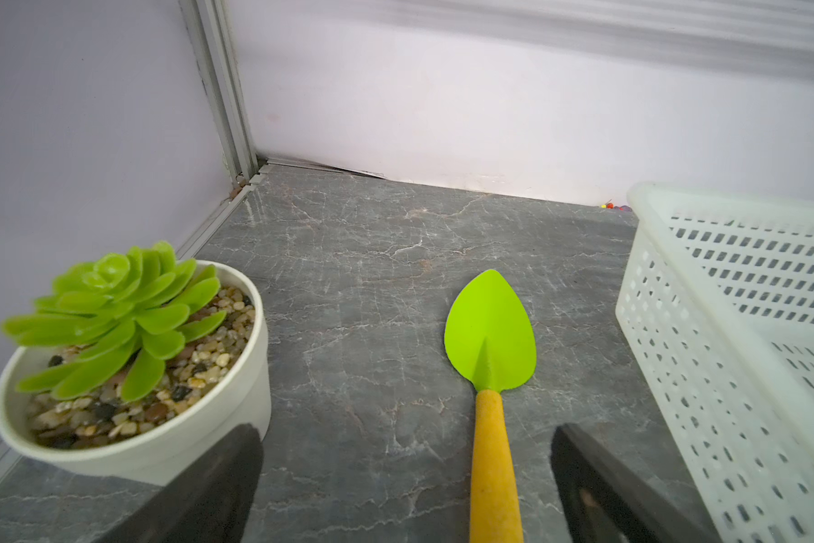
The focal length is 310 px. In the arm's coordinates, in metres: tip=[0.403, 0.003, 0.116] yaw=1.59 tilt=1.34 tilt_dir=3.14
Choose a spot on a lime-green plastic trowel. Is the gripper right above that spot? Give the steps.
Lime-green plastic trowel: pixel (489, 331)
Going straight down, the gripper lands at: (384, 526)
Error right in the image ≈ 0.081 m
Error up in the image ≈ 0.117 m
Image right, in the arm's axes = (cos(yaw), sin(yaw)) = (cos(1.59), sin(1.59)) = (-0.019, 1.000)
Image up, in the arm's axes = (-sin(yaw), cos(yaw)) = (-1.000, -0.019)
Move = error right × image right + error up × image up = 0.081 × (-0.019, 1.000) + 0.117 × (-1.000, -0.019) = (-0.119, 0.079) m
New position = tip + move = (0.403, 0.003) + (-0.119, 0.079) = (0.284, 0.082) m
Distance to move = √((-0.119)² + 0.079²) = 0.143 m
Lined up (within 0.02 m)? 0.143 ≥ 0.02, so no
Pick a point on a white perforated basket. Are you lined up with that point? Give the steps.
White perforated basket: pixel (725, 312)
Going straight down, the gripper lands at: (384, 526)
Error right in the image ≈ 0.157 m
Error up in the image ≈ 0.057 m
Image right, in the arm's axes = (cos(yaw), sin(yaw)) = (cos(1.59), sin(1.59)) = (-0.019, 1.000)
Image up, in the arm's axes = (-sin(yaw), cos(yaw)) = (-1.000, -0.019)
Move = error right × image right + error up × image up = 0.157 × (-0.019, 1.000) + 0.057 × (-1.000, -0.019) = (-0.060, 0.156) m
New position = tip + move = (0.403, 0.003) + (-0.060, 0.156) = (0.343, 0.159) m
Distance to move = √((-0.060)² + 0.156²) = 0.167 m
Lined up (within 0.02 m)? 0.167 ≥ 0.02, so no
